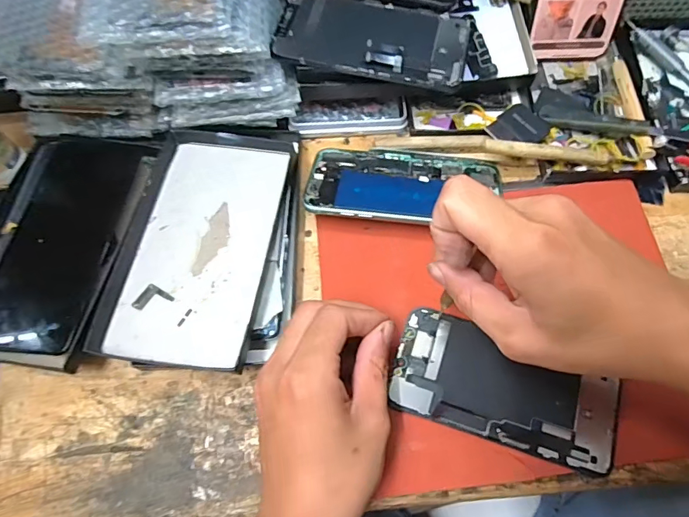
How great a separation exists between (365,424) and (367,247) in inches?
5.40

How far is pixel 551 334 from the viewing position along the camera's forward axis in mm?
207

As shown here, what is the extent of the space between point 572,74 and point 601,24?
43 mm

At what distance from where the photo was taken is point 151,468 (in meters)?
0.300

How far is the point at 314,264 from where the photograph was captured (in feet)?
1.155

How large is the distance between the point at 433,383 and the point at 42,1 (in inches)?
14.41

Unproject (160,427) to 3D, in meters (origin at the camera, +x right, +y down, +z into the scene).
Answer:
(-0.118, 0.109, 0.310)

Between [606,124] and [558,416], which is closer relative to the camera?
[558,416]

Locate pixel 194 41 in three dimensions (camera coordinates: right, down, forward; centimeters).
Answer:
(-9.4, -13.8, 30.4)

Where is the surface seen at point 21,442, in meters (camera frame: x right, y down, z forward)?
(-0.203, 0.116, 0.311)

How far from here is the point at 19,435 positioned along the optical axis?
0.313 m

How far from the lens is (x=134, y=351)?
0.312 m

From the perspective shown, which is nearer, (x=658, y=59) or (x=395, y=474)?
(x=395, y=474)

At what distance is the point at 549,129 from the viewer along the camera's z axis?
0.365 metres

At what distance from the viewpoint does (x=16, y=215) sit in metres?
0.346

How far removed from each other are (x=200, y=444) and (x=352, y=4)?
13.29 inches

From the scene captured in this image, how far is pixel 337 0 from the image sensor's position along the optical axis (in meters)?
0.363

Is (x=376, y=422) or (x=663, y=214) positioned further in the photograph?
(x=663, y=214)

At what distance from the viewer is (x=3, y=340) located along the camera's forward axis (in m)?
0.301

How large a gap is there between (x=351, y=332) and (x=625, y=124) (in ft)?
0.914

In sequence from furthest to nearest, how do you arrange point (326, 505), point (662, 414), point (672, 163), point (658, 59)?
point (658, 59) → point (672, 163) → point (662, 414) → point (326, 505)

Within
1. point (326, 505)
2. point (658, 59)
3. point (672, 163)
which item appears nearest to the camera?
point (326, 505)

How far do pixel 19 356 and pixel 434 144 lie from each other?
321 mm
